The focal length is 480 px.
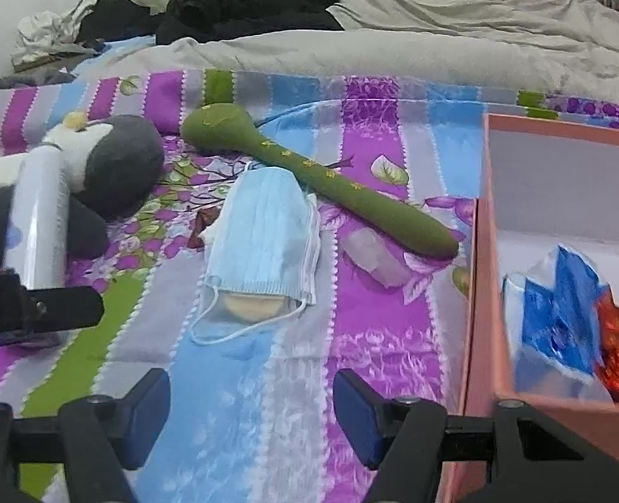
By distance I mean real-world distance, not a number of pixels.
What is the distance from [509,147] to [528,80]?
326 millimetres

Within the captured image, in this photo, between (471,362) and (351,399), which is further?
(471,362)

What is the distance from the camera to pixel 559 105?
60.7 centimetres

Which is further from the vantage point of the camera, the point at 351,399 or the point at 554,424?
the point at 351,399

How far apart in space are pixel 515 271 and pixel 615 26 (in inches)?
38.49

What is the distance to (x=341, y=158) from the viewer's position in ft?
1.828

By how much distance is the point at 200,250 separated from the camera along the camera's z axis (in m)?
0.447

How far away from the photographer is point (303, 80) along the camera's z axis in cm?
67.1

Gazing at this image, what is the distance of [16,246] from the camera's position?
36.1 centimetres

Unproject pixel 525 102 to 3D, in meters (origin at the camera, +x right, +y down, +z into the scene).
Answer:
(0.322, -0.218, 0.619)

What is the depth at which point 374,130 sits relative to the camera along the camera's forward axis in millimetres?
606

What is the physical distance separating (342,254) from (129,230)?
22.9cm

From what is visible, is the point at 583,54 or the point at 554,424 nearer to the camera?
the point at 554,424

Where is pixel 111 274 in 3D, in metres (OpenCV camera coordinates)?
(-0.193, 0.022, 0.435)

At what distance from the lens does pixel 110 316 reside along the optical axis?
0.386 m

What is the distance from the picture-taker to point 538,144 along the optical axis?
37.5cm

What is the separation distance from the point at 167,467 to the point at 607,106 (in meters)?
0.738

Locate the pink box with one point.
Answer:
(486, 280)
